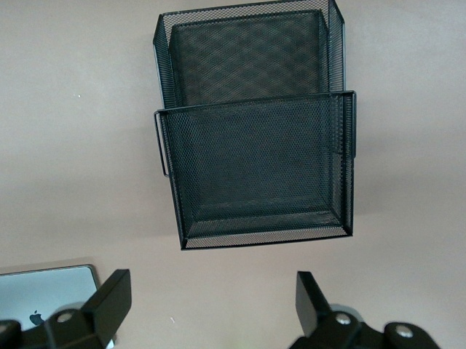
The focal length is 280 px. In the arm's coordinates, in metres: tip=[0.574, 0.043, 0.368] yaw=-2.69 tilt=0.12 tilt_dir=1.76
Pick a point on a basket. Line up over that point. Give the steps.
Basket: at (285, 159)
Spot straight below the gripper: (232, 162)
Offset right in the image ≈ 0.097 m
Offset up in the image ≈ 0.004 m
Image right, in the arm's axes = (cos(yaw), sin(yaw)) = (cos(-2.69), sin(-2.69)) = (-0.900, -0.436)
Image up, in the arm's axes = (-sin(yaw), cos(yaw)) = (0.436, -0.900)
Move = offset right · image right + offset up · image up = 0.097 · (-0.900, -0.436) + 0.004 · (0.436, -0.900) = (-0.086, -0.046) m
New position = tip + move = (0.574, 0.043) + (-0.086, -0.046) = (0.488, -0.003) m
Length of the move = √((-0.086)² + (-0.046)²) = 0.098 m
Lined up before moving (within 0.02 m)? 0.098 ≥ 0.02, so no
